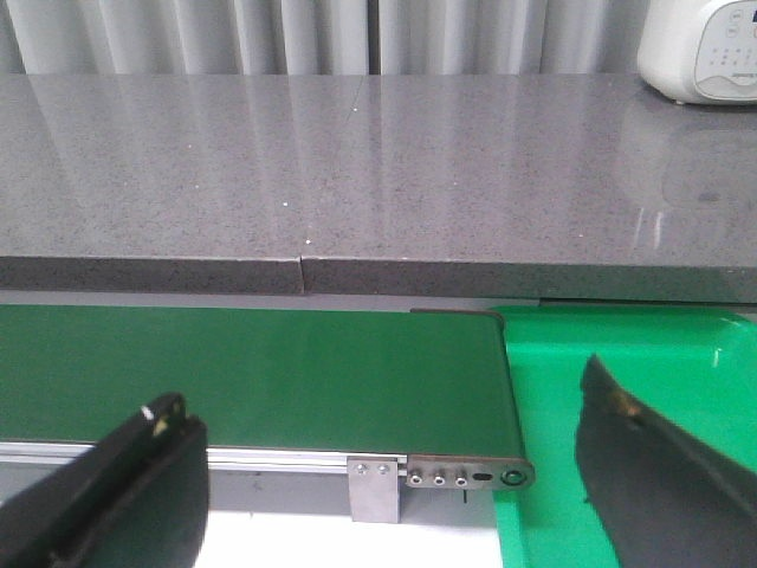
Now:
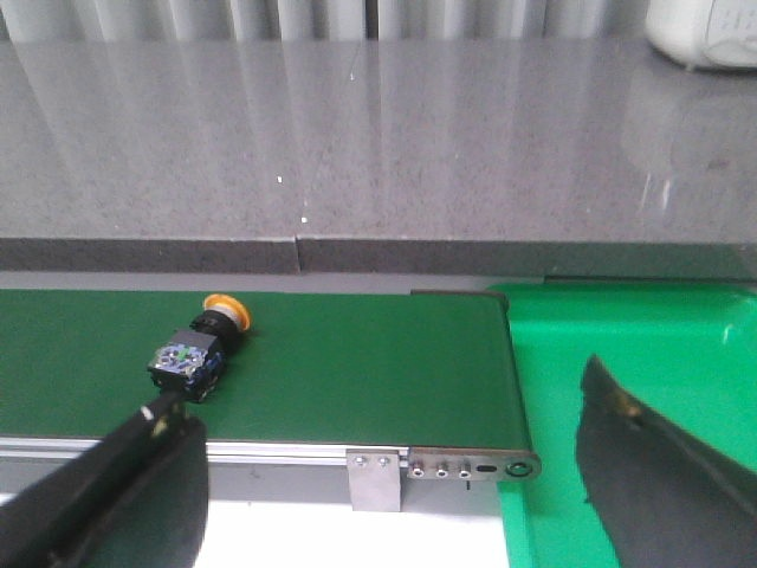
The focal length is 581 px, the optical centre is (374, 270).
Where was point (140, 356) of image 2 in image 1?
[148, 369]
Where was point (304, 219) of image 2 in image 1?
[308, 241]
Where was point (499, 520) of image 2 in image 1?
[495, 531]
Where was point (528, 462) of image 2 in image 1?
[522, 470]
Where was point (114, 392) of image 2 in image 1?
[122, 402]
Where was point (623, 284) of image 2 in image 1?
[616, 306]
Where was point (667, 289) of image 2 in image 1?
[658, 311]
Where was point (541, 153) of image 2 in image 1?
[536, 181]
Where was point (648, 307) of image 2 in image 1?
[640, 328]
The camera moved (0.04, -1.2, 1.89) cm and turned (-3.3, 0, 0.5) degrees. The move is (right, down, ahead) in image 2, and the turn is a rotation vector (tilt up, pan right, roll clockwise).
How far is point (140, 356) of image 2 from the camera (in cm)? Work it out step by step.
Match in image 1: (148, 369)
Lens distortion: small
With the camera's turn undone = (148, 369) rotated by (3.3, 0, -0.5) degrees = (151, 337)
Parallax in y = 337 - 356 = -19 px
Pixels from centre = 337 - 270 = 67 px
Depth = (focal length * move down - pixels from centre * move ahead) / parallax = (581 * (-1.2) - 67 * 1.89) / (-19) = (-697.2 - 126.63) / (-19) = -823.83 / (-19) = 43.4 cm
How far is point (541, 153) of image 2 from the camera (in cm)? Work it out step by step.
Match in image 1: (536, 181)
Lens distortion: small
With the camera's turn undone = (536, 181) rotated by (3.3, 0, -0.5) degrees = (537, 145)
Parallax in y = 145 - 153 = -8 px, too small to triangulate
Estimated depth: about 63.8 cm
